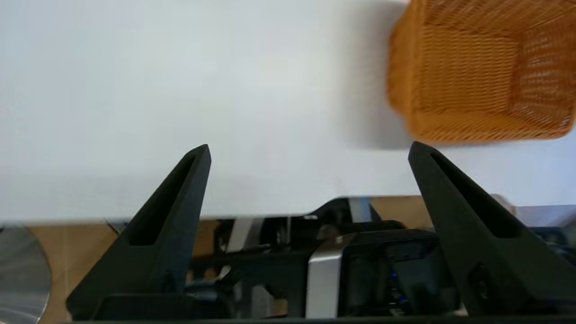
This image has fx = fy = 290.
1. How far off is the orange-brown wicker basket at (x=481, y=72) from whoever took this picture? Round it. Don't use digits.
Eighteen inches
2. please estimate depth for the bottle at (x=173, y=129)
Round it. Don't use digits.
Not in this picture
